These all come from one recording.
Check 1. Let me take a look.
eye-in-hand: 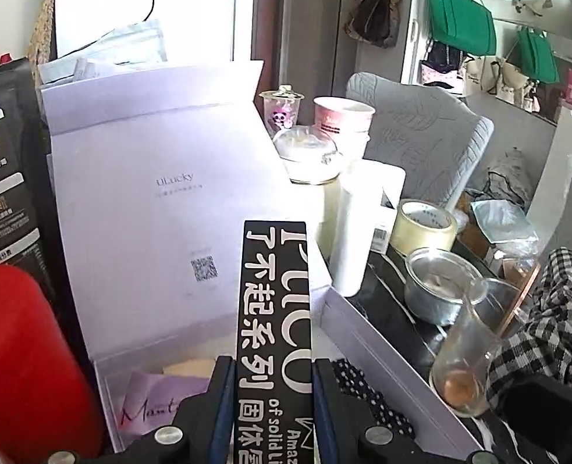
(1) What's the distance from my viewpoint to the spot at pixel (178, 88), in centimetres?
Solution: roughly 33.4 centimetres
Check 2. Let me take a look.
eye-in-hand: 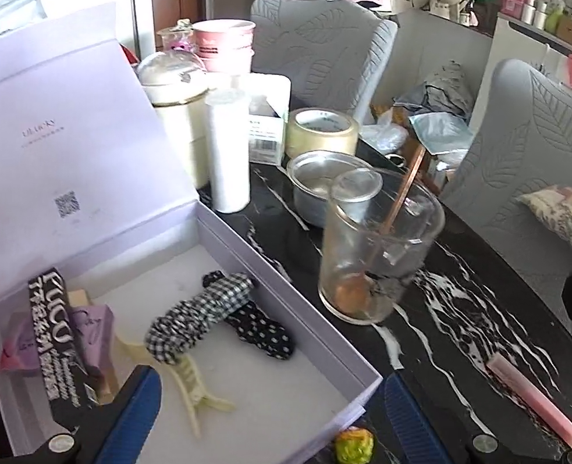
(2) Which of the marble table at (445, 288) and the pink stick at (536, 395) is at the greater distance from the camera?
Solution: the marble table
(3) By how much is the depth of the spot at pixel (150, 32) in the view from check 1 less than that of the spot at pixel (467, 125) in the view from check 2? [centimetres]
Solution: 124.5 centimetres
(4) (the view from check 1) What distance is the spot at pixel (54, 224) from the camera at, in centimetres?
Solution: roughly 26.2 centimetres
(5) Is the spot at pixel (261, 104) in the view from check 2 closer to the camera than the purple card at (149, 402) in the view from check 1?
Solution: no
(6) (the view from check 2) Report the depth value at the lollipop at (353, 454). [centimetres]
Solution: roughly 19.5 centimetres
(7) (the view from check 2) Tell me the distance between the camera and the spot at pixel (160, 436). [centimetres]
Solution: roughly 20.9 centimetres
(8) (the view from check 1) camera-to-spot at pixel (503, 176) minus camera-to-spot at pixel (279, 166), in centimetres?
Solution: roughly 139.8 centimetres
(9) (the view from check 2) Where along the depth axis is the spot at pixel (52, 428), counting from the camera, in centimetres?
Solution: roughly 19.8 centimetres
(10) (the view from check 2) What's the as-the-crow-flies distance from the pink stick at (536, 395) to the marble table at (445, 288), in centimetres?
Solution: roughly 14.3 centimetres
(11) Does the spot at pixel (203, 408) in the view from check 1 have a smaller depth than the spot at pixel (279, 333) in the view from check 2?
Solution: yes
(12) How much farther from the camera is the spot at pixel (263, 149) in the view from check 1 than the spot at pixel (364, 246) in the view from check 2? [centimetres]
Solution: 13.7 centimetres
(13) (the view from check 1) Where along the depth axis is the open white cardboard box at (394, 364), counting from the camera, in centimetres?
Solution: roughly 27.0 centimetres
